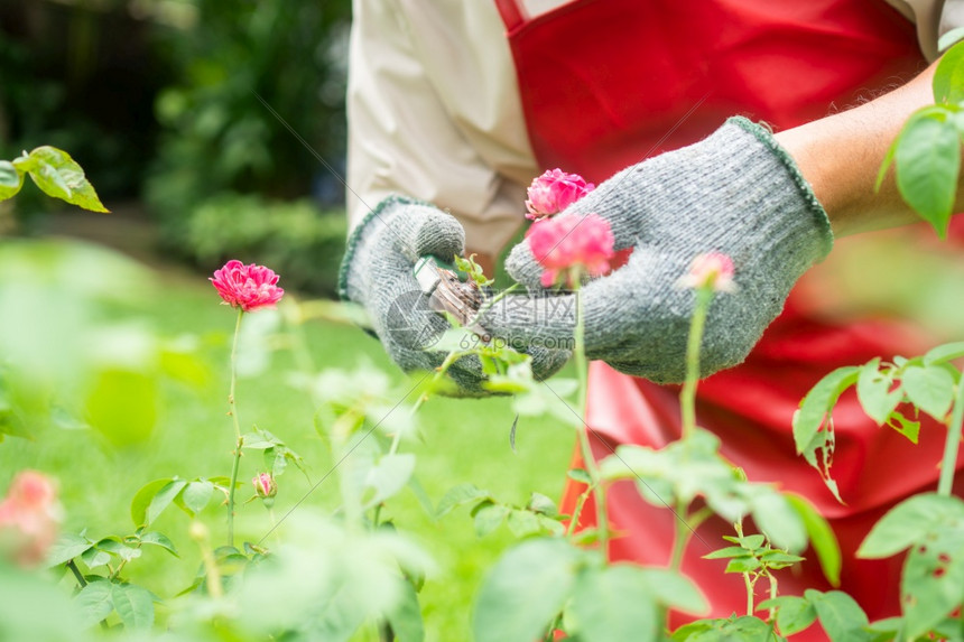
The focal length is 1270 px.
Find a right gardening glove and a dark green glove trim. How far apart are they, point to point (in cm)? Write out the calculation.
Right gardening glove: at (667, 242), depth ≈ 71.0 cm
Dark green glove trim: at (794, 176), depth ≈ 72.8 cm
Gap in the image plane ≈ 8.5 cm
Depth gap = 72.8 - 71.0 = 1.8 cm
Distance = sqrt(gap in the image plane^2 + depth gap^2) = sqrt(8.5^2 + 1.8^2) = 8.7 cm
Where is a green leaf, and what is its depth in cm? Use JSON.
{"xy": [726, 631], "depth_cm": 58.0}
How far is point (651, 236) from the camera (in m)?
0.718
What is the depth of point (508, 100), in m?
0.990
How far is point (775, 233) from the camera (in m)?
0.730
